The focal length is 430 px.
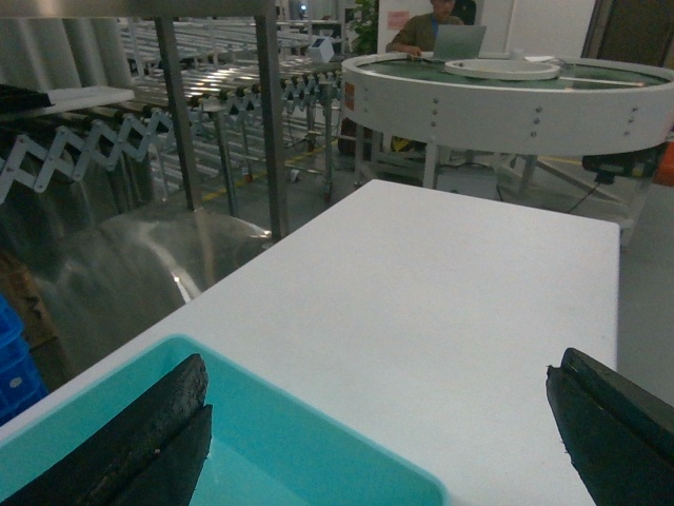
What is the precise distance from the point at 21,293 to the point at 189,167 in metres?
0.68

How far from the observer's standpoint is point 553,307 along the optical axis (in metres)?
0.55

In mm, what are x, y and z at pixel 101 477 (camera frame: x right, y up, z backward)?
(-37, -33, -65)

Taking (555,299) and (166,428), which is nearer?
(166,428)

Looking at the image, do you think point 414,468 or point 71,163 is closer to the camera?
point 414,468

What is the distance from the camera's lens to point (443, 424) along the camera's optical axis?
1.265 ft

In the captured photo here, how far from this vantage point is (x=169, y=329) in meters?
0.50

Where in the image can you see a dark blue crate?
(16, 363)

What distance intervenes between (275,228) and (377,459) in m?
1.08

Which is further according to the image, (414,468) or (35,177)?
(35,177)

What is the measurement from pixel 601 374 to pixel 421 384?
0.36 meters

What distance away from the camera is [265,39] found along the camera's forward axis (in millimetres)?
1025

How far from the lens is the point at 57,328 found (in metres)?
0.97

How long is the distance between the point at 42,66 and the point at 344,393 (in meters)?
2.08

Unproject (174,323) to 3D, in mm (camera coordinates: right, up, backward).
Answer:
(-207, -72, -514)

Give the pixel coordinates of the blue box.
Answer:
(317, 447)

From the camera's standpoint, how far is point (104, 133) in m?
1.40

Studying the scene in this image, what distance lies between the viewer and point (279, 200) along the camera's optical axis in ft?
4.03

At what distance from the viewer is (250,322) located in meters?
0.52
